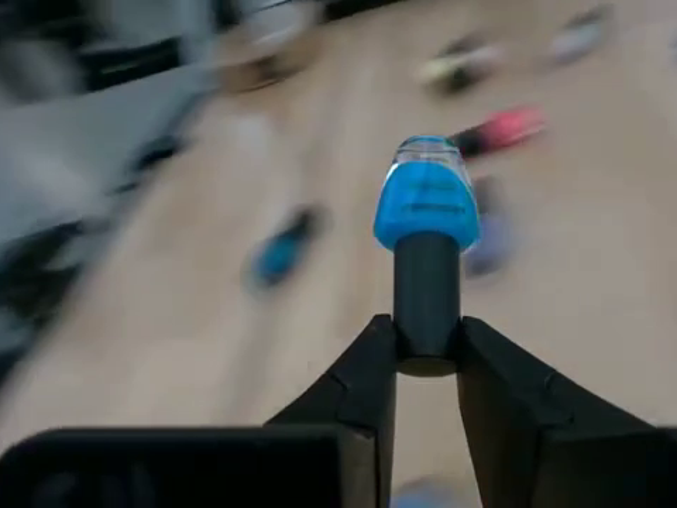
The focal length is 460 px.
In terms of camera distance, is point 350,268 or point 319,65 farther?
point 319,65

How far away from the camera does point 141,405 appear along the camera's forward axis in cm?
25.5

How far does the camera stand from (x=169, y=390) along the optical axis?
0.255 meters

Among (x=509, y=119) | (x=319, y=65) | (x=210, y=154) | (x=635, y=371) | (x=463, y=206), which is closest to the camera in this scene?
(x=463, y=206)

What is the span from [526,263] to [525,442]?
17.9 centimetres

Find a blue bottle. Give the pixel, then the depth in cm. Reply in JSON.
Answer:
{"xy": [426, 212], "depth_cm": 10.8}

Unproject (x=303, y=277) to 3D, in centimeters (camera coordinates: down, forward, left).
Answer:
(1.4, 27.7, 2.0)

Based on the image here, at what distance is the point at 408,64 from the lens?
1.386 feet

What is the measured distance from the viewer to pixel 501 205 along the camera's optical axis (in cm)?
25.7

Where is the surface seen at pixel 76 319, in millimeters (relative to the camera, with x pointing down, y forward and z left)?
(46, 333, 182)

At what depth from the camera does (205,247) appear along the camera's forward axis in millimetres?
335

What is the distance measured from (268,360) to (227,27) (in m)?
0.482

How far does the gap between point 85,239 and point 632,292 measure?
0.393 m

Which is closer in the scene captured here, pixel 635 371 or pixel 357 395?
pixel 357 395

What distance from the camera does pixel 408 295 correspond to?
0.333ft

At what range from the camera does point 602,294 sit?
197 millimetres

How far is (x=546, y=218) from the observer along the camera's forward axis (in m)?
0.239

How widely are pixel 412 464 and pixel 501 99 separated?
0.266 metres
